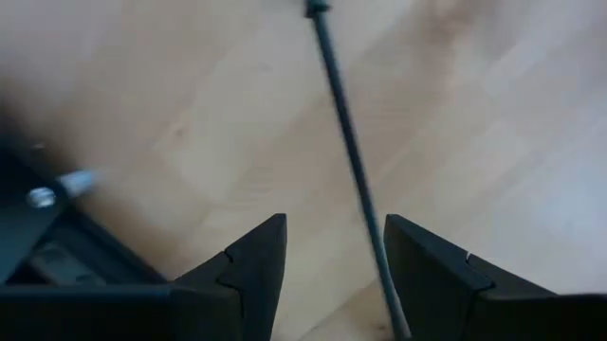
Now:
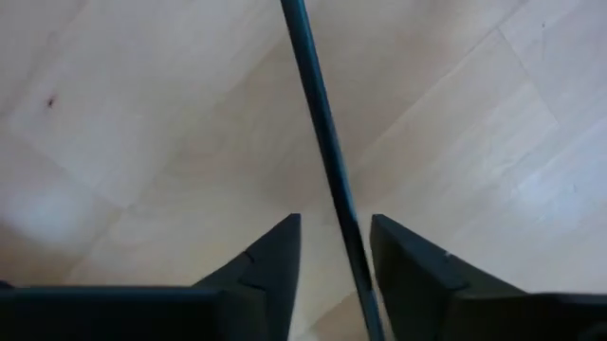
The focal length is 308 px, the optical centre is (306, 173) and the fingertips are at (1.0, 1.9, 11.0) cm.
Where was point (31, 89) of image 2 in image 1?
[169, 126]
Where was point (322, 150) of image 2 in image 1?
[354, 166]
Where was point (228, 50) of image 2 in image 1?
[290, 103]
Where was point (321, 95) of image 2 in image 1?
[352, 130]
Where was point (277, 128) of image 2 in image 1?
[322, 152]
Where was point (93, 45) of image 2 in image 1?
[209, 100]
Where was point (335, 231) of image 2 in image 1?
[362, 227]
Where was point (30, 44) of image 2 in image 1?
[173, 99]
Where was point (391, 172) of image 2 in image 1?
[404, 183]
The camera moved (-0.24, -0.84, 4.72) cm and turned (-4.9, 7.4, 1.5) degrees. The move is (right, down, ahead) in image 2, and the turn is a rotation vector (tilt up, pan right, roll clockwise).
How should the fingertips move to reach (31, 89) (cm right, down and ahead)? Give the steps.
In image 1: (169, 126)
Lens distortion: small
With the camera's turn undone = (169, 126) rotated by (4.9, -7.4, -1.5) degrees = (113, 99)
Parallax in x = 113 - 31 = 82 px
Pixels from centre = 113 - 306 = -193 px
Depth = (focal length × move right - pixels from centre × move ahead) / parallax = (308 × (-0.24) - (-193) × 4.72) / 82 = (-73.92 - (-910.96)) / 82 = 837.04 / 82 = 10.2 cm
Right of the camera = (x - centre x) × depth / focal length = (31 - 306) × 10.2 / 308 = -9.1 cm
Down from the camera = (y - centre y) × depth / focal length = (89 - 173) × 10.2 / 308 = -2.8 cm
Offset = (right, down, depth) - fingertips = (-9.1, -2.8, 10.2) - (1.0, 1.9, 11.0) = (-10.1, -4.7, -0.8) cm
Is that point where the fingertips would close? no
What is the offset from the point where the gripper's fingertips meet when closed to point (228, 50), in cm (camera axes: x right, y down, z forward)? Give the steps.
In image 1: (290, 103)
Lens distortion: small
With the camera's turn undone = (290, 103) rotated by (4.9, -7.4, -1.5) degrees = (246, 74)
Parallax in y = 74 - 50 = 24 px
Pixels from centre = 74 - 173 = -99 px
Depth = (focal length × move down - pixels from centre × move ahead) / parallax = (308 × (-0.84) - (-99) × 4.72) / 24 = (-258.72 - (-467.28)) / 24 = 208.56 / 24 = 8.7 cm
Right of the camera = (x - centre x) × depth / focal length = (228 - 306) × 8.7 / 308 = -2.2 cm
Down from the camera = (y - centre y) × depth / focal length = (50 - 173) × 8.7 / 308 = -3.5 cm
Offset = (right, down, depth) - fingertips = (-2.2, -3.5, 8.7) - (1.0, 1.9, 11.0) = (-3.2, -5.4, -2.3) cm
Is that point where the fingertips would close? no
